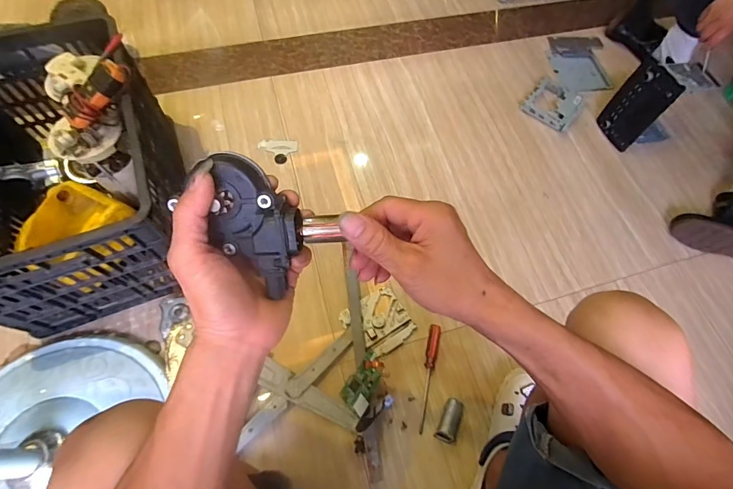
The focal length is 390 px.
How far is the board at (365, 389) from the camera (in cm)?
71.5
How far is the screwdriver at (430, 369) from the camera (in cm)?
72.8
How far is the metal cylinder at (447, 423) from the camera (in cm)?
71.2
